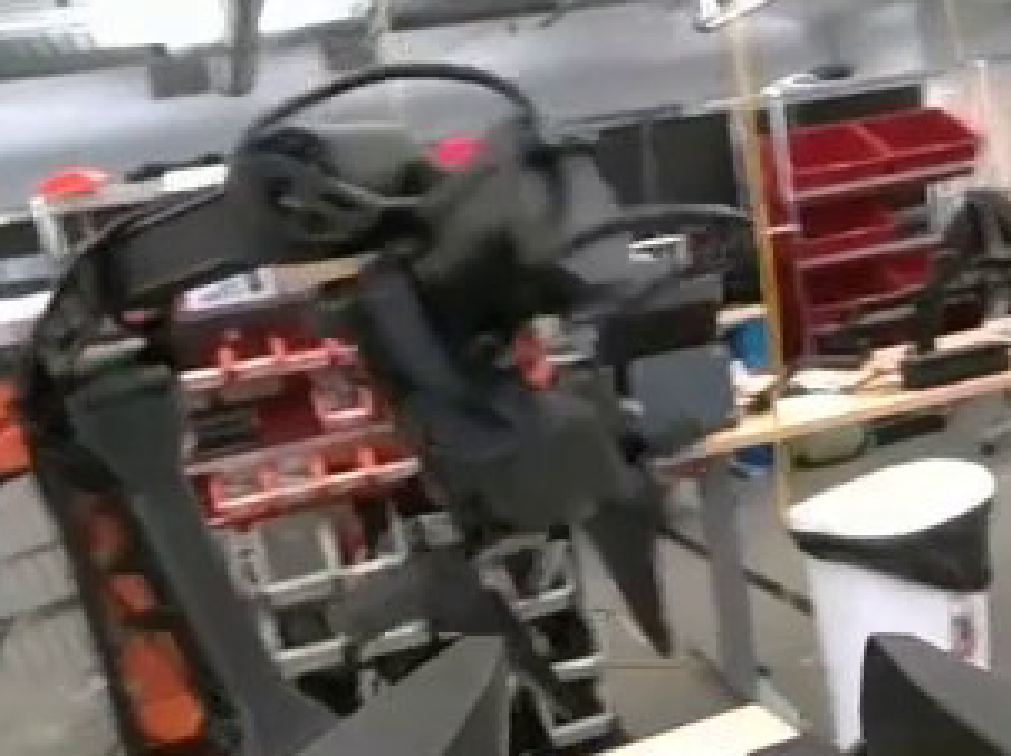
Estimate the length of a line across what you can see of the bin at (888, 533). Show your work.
Physical span ≈ 36.1 cm
Edge pixels: (815, 614), (987, 588)
Span in the image = sqrt((987 - 815)^2 + (614 - 588)^2) = 174 px
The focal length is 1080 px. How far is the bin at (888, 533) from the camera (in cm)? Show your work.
Depth = focal length * physical span / span in the image = 1080 * 36.1 / 174 = 224.1 cm
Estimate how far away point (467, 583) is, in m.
0.458
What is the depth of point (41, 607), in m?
2.569
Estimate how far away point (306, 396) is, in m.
2.256
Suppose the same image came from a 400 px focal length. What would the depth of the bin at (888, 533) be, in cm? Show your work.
Depth = focal length * physical span / span in the image = 400 * 36.1 / 174 = 83.0 cm
